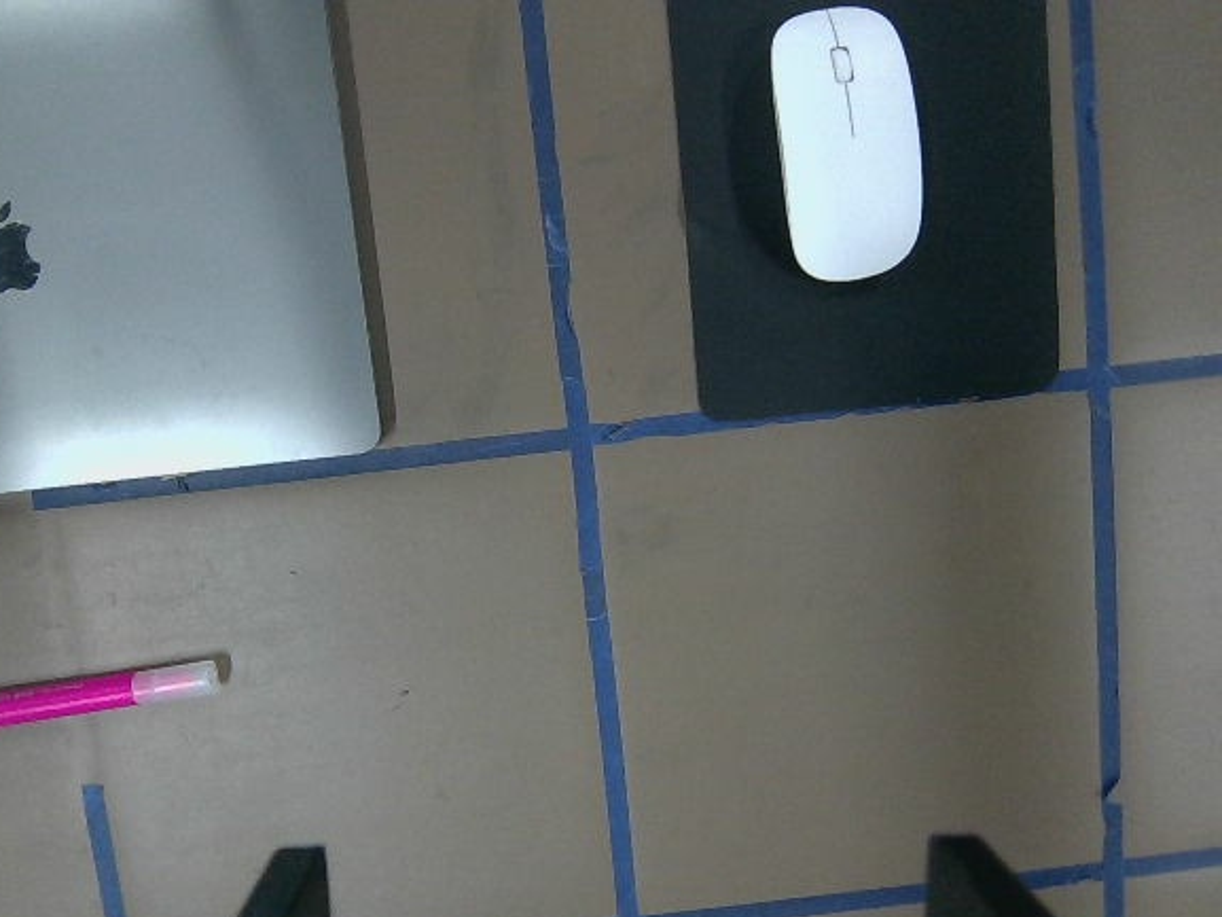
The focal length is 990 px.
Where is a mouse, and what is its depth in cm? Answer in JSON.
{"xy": [843, 94], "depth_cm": 40.6}
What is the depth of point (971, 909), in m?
0.129
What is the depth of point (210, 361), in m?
0.429
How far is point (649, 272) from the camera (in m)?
0.437
